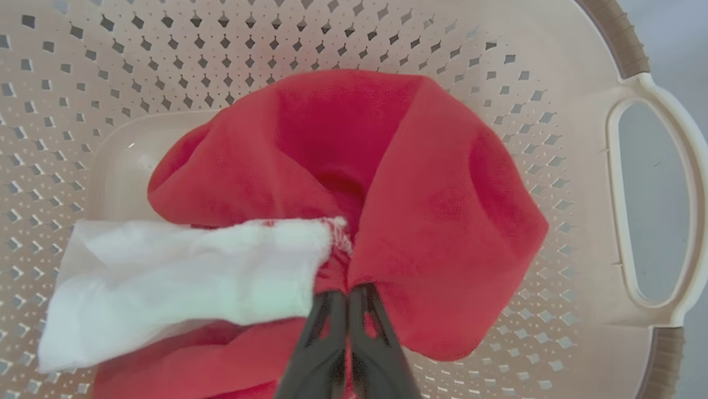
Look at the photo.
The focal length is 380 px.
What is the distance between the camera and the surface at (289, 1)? Somewhere near 17.9cm.
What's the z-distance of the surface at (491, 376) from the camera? Depth: 21.9cm.
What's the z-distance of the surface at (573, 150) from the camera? Estimated at 19.1cm.
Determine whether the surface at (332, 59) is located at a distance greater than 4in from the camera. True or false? True
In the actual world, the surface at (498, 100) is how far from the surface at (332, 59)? 9.2cm
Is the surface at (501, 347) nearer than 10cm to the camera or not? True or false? False
